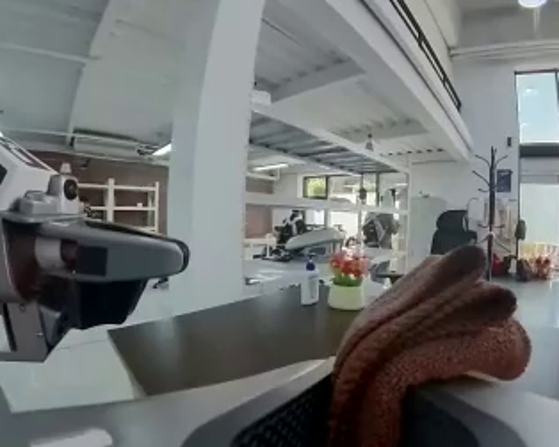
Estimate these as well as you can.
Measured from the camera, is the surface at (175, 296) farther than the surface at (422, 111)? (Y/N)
N

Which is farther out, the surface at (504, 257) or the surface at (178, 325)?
surface at (504, 257)

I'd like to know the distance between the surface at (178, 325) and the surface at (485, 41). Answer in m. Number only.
6.69

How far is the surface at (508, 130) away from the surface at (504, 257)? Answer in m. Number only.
2.61

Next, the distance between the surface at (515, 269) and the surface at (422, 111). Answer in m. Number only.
3.64

